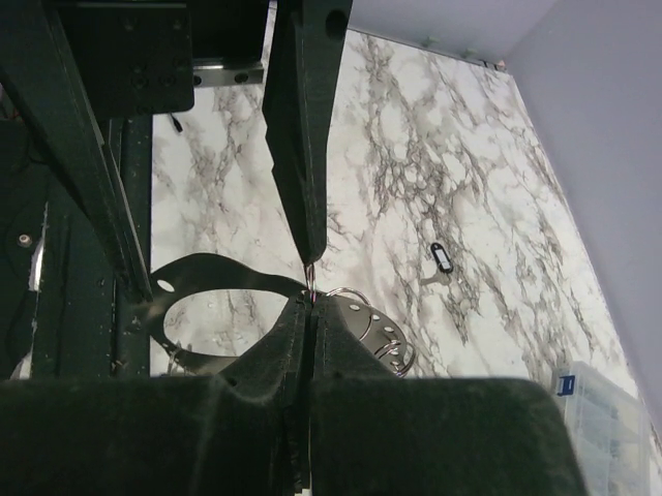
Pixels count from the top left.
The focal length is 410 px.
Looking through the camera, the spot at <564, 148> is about 0.773 m away.
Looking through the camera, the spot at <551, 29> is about 0.795 m away.
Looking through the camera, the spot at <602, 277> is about 0.704 m away.
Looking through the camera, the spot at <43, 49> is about 0.098 m away.
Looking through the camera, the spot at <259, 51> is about 0.172 m away.
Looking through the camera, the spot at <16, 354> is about 0.338 m away.
